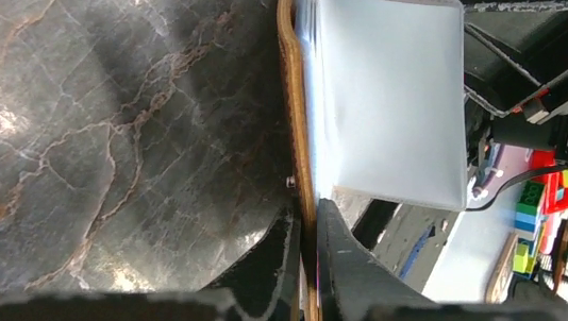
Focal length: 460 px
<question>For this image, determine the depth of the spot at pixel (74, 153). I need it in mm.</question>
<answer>about 119 millimetres</answer>
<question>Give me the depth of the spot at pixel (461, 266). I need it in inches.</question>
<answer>about 19.0 inches</answer>
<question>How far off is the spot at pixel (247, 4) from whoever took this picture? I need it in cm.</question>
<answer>about 15.7 centimetres</answer>
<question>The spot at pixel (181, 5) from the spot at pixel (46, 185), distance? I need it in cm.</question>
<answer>about 6.2 centimetres</answer>
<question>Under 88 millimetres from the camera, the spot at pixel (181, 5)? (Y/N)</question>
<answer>N</answer>
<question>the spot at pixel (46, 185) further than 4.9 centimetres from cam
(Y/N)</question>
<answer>Y</answer>
